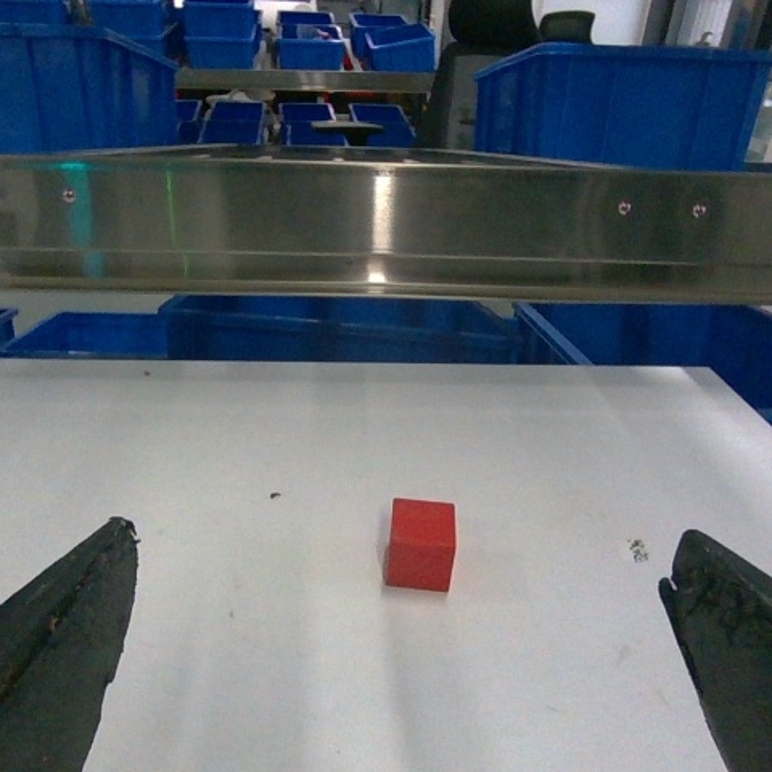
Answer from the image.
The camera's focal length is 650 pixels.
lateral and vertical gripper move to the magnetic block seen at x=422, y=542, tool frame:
right by 26 millimetres, down by 158 millimetres
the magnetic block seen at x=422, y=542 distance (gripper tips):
235 millimetres
